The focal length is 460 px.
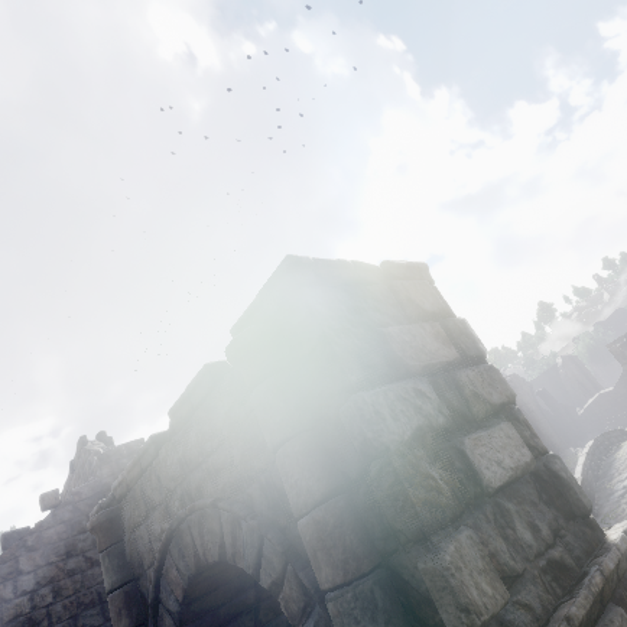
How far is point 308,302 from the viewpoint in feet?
15.2

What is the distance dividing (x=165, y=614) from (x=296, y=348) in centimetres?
510

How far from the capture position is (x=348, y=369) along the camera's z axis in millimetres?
4396

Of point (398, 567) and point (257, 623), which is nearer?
point (398, 567)

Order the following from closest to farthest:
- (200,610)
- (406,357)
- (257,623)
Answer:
(406,357) < (200,610) < (257,623)

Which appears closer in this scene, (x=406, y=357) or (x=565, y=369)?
(x=406, y=357)

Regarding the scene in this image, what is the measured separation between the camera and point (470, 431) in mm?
4834

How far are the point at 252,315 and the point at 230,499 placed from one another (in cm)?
230

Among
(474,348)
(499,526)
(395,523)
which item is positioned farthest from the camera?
(474,348)

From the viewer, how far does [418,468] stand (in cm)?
402

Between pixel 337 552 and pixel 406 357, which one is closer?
pixel 337 552

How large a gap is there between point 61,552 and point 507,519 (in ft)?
38.7

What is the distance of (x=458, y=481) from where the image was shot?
169 inches

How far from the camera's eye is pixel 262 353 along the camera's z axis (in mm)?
4888

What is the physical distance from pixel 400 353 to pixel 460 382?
0.87m

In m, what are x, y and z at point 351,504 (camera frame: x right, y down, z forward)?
(0.36, 1.70, 4.29)

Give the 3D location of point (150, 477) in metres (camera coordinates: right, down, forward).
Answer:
(-2.49, 2.51, 7.55)

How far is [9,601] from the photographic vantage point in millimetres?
11342

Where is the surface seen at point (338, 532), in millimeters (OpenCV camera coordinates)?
(232, 1866, 4152)

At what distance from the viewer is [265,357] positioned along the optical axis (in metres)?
4.87

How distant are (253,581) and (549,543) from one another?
5.00 meters

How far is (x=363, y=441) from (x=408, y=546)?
0.87 meters

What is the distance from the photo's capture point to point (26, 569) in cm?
1176
